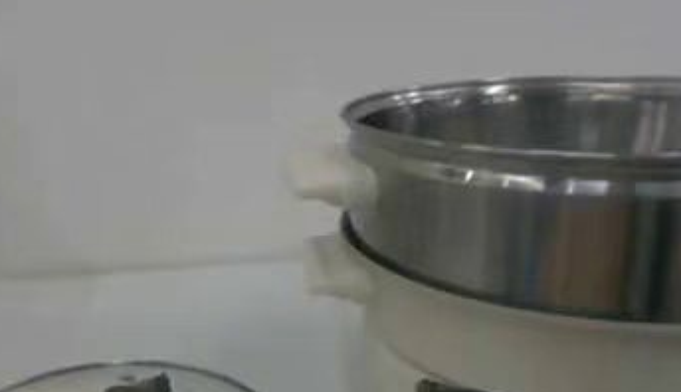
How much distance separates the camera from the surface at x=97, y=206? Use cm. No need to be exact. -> 71 cm or so.
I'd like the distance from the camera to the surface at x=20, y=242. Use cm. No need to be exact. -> The camera is 71 cm from the surface at x=20, y=242.
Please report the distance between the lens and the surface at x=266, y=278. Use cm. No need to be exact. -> Depth: 71 cm.
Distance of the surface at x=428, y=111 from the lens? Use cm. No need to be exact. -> Somewhere near 51 cm.
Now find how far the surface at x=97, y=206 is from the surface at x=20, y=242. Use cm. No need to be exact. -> About 10 cm apart.
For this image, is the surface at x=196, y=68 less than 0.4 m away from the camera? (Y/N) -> N
